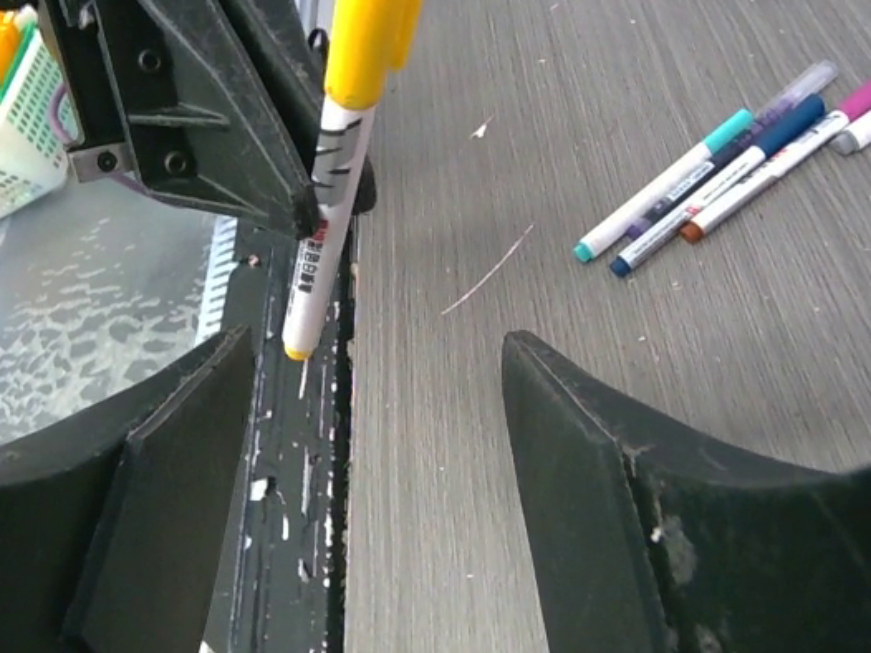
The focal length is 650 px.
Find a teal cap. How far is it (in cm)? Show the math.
Pixel: (737, 123)
Opposite edges: (707, 147), (751, 113)
Span in pixels = sqrt((751 - 707)^2 + (147 - 113)^2) = 56 px
Physical span ≈ 3.0 cm
Distance = focal length * physical span / span in pixels = 650 * 3.0 / 56 = 34.8 cm
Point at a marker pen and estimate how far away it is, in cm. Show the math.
Pixel: (800, 118)
Opposite edges: (612, 271), (821, 100)
Span in pixels = sqrt((821 - 612)^2 + (271 - 100)^2) = 270 px
Physical span ≈ 14.0 cm
Distance = focal length * physical span / span in pixels = 650 * 14.0 / 270 = 33.7 cm
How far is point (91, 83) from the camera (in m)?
0.195
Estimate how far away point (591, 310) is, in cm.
35.3
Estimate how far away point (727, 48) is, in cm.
39.7
